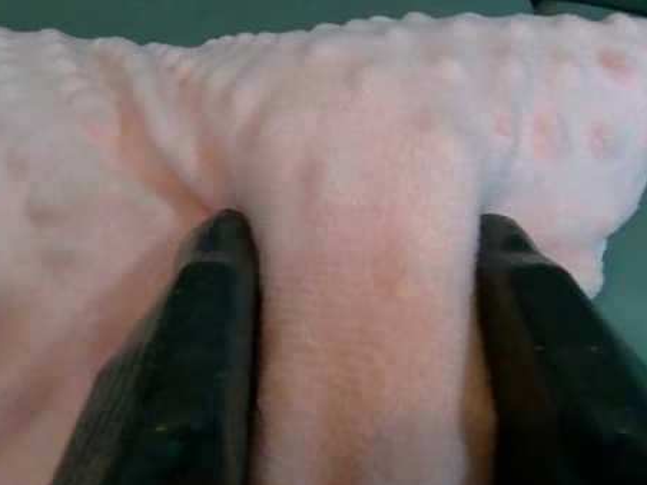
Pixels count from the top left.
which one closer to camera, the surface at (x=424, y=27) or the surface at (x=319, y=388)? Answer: the surface at (x=319, y=388)
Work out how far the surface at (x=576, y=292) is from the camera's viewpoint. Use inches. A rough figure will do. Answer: 3 in
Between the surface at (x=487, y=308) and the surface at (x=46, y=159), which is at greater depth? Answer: the surface at (x=46, y=159)
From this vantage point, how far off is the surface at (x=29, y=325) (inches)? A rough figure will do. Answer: 4 in
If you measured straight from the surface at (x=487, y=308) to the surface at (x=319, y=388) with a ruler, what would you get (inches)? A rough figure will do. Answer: 1 in
